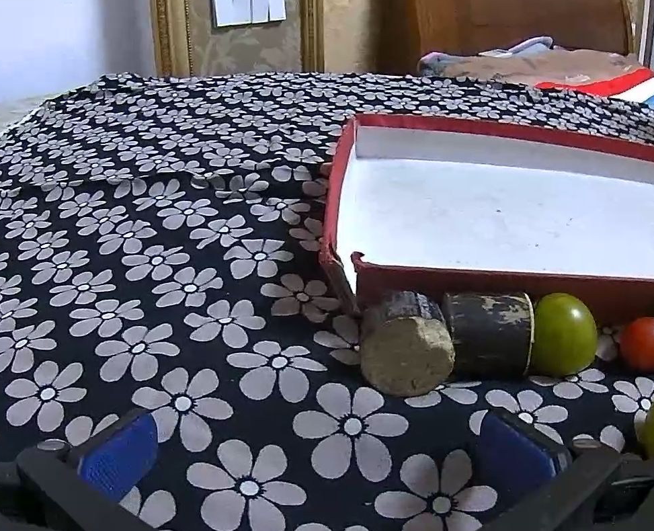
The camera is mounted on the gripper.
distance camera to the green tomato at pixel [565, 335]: 18.9 cm
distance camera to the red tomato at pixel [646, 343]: 19.0 cm
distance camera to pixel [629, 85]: 141.7 cm
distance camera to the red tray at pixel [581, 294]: 20.5 cm
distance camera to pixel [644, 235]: 29.6 cm
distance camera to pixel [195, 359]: 19.8 cm
